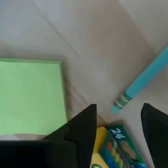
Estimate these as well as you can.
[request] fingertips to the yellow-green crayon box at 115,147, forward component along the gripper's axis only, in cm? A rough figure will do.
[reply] 1 centimetre
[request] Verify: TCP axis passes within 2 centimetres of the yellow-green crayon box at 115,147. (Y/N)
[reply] N
